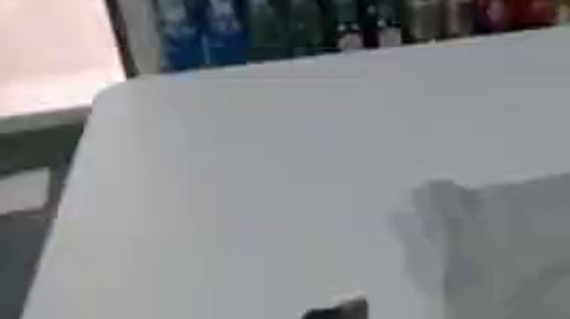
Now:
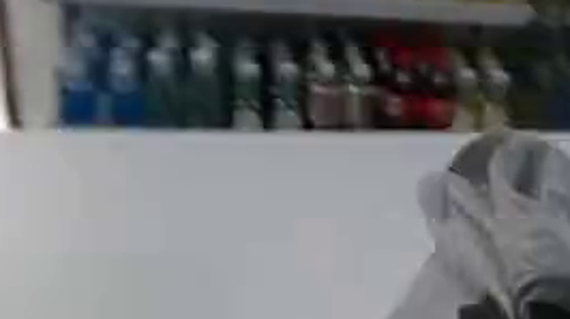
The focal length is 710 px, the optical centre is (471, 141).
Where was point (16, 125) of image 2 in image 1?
[131, 77]
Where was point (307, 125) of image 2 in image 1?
[410, 41]
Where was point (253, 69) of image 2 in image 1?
out of view
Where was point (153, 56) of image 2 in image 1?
out of view
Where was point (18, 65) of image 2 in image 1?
[126, 18]
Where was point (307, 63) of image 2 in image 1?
out of view
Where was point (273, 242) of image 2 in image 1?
[523, 152]
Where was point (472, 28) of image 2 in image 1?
out of view
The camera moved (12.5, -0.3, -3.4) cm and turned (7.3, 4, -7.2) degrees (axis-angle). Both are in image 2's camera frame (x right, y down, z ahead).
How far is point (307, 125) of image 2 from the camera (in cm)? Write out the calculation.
Same point in image 1: (410, 41)
Lens distortion: small
Without the rotation = (410, 41) rotated by (-7.3, -4, 7.2) degrees = (368, 122)
Parallax in x = 368 - 307 = 61 px
Pixels from centre = 368 - 471 = -103 px
Depth = (focal length * move right - pixels from centre * move ahead) / parallax = (710 * 12.5 - (-103) * (-3.4)) / 61 = (8875 - 350.2) / 61 = 8524.8 / 61 = 139.8 cm
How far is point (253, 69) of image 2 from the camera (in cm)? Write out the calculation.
Same point in image 1: out of view, so can't triangulate
Estimated depth: about 131.1 cm
